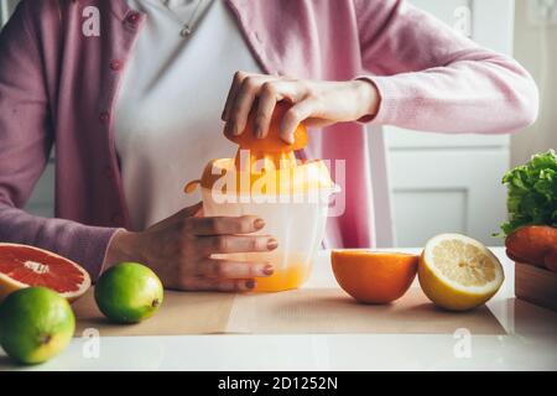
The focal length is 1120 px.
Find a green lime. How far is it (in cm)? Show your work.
Location: (129, 292)
Edge pixels: (95, 295), (162, 291)
Span in the image = √((162 - 95)² + (295 - 291)²) = 67 px
True span ≈ 5.8 cm
Distance = focal length × true span / span in the image = 1120 × 5.8 / 67 = 97.0 cm
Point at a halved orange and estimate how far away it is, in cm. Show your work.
Location: (374, 274)
Edge pixels: (333, 270), (414, 277)
Span in the image = √((414 - 333)² + (277 - 270)²) = 81 px
True span ≈ 7.4 cm
Distance = focal length × true span / span in the image = 1120 × 7.4 / 81 = 102.3 cm
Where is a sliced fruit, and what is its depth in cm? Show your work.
Location: (458, 272)
Edge pixels: (420, 258), (500, 286)
Span in the image = √((500 - 420)² + (286 - 258)²) = 85 px
True span ≈ 7.8 cm
Distance = focal length × true span / span in the image = 1120 × 7.8 / 85 = 102.8 cm
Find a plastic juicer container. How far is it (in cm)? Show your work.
Location: (272, 201)
Edge pixels: (248, 126), (302, 282)
Span in the image = √((302 - 248)² + (282 - 126)²) = 165 px
True span ≈ 15.3 cm
Distance = focal length × true span / span in the image = 1120 × 15.3 / 165 = 103.9 cm
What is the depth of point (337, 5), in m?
1.353
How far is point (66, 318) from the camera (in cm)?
89.9
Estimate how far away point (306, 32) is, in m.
1.336
